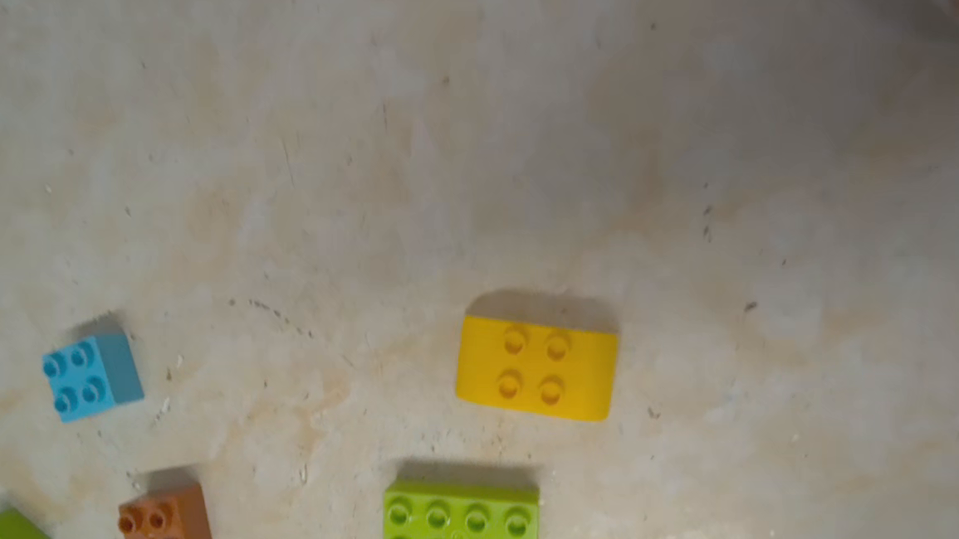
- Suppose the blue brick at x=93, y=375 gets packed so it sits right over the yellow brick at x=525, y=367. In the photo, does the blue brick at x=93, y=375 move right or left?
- Right.
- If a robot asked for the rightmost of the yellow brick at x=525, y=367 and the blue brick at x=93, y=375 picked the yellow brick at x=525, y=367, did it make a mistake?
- No.
